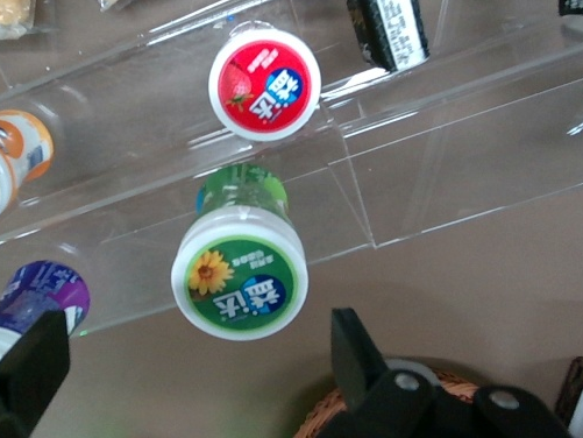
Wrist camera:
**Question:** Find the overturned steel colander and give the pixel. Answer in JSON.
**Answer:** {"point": null}

**Question:** Determine the axial distance between the fingertips and the green gum. Measure in inches. Answer in JSON.
**Answer:** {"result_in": 0.9}

